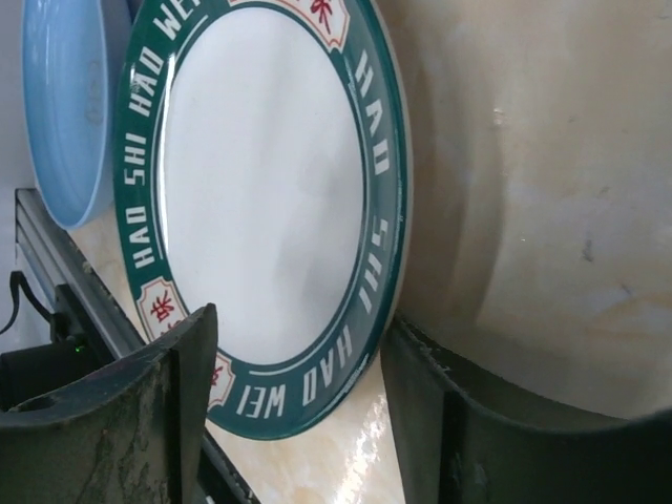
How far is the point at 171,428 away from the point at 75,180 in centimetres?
32.4

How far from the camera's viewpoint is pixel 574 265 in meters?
0.110

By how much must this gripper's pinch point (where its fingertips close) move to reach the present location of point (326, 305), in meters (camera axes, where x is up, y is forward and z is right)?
(0.002, 0.020, 0.008)

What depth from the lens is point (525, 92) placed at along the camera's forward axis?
0.375 feet

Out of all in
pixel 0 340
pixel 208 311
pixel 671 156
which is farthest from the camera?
pixel 0 340

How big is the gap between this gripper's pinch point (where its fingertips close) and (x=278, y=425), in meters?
0.046

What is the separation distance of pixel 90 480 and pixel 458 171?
11.1cm

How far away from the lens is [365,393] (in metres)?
0.162

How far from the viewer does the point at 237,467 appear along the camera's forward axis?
0.755 feet

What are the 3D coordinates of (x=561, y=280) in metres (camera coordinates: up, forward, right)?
(-0.007, 0.113, 0.055)

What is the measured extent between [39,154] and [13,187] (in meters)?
0.221

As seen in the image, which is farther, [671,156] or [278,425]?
[278,425]

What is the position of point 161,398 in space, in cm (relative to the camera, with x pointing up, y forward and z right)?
(-2.9, 8.7, -3.5)

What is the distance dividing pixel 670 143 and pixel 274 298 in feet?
0.469

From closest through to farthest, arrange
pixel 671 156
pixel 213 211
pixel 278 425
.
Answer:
pixel 671 156 < pixel 278 425 < pixel 213 211

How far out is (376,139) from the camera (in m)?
0.130

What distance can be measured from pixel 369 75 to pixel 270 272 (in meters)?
0.098

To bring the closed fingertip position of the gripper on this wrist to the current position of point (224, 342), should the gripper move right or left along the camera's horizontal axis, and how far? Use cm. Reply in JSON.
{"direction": "left", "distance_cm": 4.1}

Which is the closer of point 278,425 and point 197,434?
point 197,434

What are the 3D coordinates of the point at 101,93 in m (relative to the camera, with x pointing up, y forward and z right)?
(0.110, 0.306, -0.164)

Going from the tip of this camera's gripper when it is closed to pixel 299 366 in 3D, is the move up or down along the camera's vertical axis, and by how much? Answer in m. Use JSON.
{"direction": "down", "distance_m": 0.022}

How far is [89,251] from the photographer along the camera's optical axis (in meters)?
0.368

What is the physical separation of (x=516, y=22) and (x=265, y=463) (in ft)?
0.660

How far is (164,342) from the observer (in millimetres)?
106

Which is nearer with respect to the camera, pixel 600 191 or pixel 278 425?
pixel 600 191

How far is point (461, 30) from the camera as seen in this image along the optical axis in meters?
0.124

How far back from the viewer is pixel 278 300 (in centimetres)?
19.3
